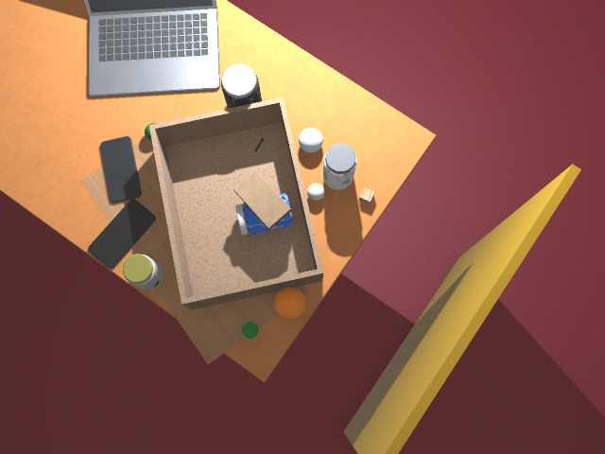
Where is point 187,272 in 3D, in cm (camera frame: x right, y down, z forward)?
(-25.4, 10.2, 153.8)

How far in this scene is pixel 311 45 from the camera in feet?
8.52

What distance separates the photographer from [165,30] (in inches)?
66.20

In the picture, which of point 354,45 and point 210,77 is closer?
point 210,77

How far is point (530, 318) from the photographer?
2371 millimetres

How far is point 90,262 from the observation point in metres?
2.43

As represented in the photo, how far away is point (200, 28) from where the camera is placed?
1682 mm

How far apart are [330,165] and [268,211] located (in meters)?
0.17

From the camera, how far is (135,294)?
240.3 cm

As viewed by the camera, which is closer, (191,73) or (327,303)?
(191,73)

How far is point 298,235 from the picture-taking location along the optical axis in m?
1.58

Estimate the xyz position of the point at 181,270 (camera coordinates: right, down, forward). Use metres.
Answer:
(-0.254, 0.090, 1.450)

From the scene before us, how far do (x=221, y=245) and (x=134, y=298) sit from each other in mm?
938

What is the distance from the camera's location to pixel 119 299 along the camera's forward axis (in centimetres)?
240.0

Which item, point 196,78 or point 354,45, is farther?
point 354,45

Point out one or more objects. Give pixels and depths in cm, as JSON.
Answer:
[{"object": "ball", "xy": [250, 330], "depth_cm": 149.7}]

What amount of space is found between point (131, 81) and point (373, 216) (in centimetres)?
65.7

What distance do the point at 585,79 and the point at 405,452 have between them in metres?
1.49
